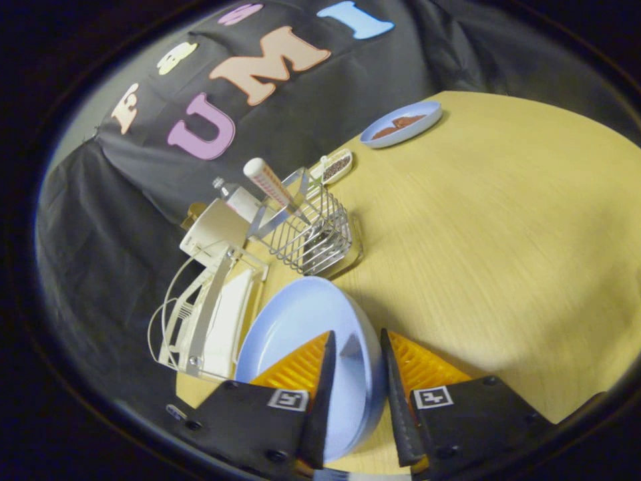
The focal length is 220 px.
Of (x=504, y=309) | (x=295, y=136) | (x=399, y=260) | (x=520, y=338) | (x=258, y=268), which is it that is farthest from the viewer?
(x=295, y=136)

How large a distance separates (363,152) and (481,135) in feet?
0.84

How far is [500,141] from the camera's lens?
0.19 m

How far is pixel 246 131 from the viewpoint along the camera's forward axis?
72.1 cm

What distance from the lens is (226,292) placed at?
432 mm

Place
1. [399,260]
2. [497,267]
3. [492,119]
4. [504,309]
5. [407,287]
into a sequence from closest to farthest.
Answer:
[504,309], [497,267], [407,287], [399,260], [492,119]

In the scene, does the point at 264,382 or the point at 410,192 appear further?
the point at 410,192

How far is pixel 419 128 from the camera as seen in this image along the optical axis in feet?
1.04

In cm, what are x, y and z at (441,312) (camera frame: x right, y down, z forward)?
(8.4, 6.0, 13.0)

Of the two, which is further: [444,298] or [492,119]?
[492,119]

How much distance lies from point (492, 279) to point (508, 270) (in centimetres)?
1.5

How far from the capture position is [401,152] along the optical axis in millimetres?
332

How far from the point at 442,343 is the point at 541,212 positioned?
0.15 m

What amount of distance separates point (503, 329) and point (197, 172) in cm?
108.5

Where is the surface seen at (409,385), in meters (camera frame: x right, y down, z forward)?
(0.036, 0.075, 0.072)

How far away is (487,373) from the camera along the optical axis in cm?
7.7

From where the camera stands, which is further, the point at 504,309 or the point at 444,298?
the point at 444,298

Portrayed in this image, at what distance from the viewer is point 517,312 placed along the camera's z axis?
8.9 cm

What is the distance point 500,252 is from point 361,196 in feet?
0.72

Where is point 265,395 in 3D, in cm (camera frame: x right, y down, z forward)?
(-2.6, 6.9, 6.4)

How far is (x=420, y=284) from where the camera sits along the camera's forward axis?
159 millimetres

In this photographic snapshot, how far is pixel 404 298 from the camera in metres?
0.16

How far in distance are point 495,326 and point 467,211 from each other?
0.412ft
